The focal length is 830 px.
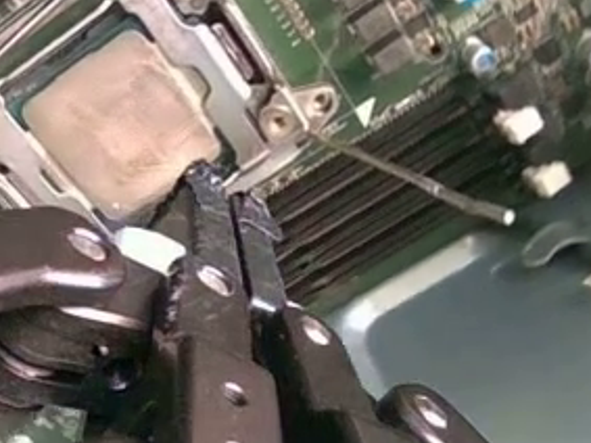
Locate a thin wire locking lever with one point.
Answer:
[408,174]

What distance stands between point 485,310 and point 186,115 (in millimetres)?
100

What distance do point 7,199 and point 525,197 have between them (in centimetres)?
15.0

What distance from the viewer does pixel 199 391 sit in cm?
8.7

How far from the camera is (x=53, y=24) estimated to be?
0.206 m

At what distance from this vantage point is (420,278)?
0.265 metres

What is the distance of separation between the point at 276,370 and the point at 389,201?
0.457 ft

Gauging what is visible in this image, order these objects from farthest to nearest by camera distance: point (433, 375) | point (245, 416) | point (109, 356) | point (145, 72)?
point (433, 375) > point (145, 72) > point (109, 356) > point (245, 416)

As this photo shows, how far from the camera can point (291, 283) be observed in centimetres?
25.7

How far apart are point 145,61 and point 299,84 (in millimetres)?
44

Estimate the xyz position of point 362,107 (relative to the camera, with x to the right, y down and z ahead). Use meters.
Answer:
(0.018, -0.031, 0.237)

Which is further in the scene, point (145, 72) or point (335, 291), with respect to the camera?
point (335, 291)

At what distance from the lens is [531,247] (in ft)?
0.811

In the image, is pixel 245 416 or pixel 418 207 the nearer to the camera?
pixel 245 416

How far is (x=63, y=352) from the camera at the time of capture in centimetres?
10.4

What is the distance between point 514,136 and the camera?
230 millimetres

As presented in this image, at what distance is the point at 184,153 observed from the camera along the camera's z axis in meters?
0.224

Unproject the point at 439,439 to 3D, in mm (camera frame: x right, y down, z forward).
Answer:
(19, 29, 113)
